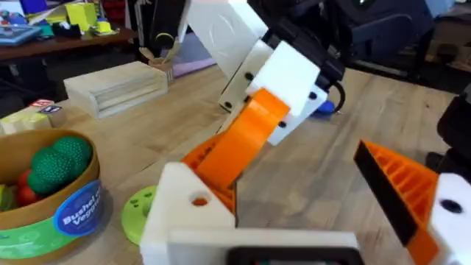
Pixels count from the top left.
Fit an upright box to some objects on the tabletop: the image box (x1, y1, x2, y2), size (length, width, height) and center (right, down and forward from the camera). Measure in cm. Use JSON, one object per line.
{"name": "blue object", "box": [53, 180, 103, 236], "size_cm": [5.4, 1.0, 8.3], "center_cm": [-16.4, 9.7, 29.2]}

